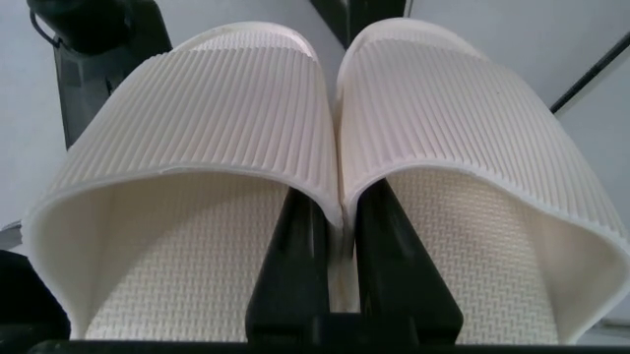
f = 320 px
How far away from the viewer does point (138, 22) sit? Tell me briefly.

The distance between the lens and point (138, 22) is 39.3 cm.

At what distance from the camera does point (71, 57) appear? Tell me briefly.

The range from the camera to point (71, 57) is 38.6 cm.

What's the depth of point (121, 14) in this frame? Tell me briefly.

The scene depth at point (121, 14) is 37.5 cm.

Work out whether point (77, 19) or point (461, 28) is the more distant one. Answer in a sentence.

Of the two, point (77, 19) and point (461, 28), the farther is point (461, 28).

need distance point (71, 57) to point (121, 14)
Tell me briefly.

The 3D distance between point (71, 57) and point (121, 14) comes to 8.3 cm.

how far away is point (138, 22) from point (461, 28)
Tell me briefly.

Straight-line distance, point (461, 28) to point (138, 22): 49.0 cm.

